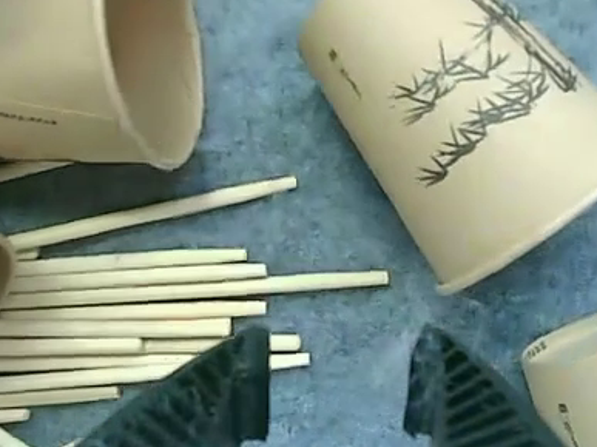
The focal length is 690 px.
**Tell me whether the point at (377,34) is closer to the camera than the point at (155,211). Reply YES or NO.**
YES

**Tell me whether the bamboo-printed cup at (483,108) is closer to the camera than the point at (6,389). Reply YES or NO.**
YES

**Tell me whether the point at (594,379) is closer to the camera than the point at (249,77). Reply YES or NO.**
YES

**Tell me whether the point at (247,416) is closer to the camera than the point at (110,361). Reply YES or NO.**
YES

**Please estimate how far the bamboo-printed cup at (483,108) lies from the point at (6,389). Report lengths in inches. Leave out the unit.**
7.3

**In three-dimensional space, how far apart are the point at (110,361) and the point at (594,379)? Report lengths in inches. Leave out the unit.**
6.2

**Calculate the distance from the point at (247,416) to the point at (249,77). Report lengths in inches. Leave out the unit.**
6.0

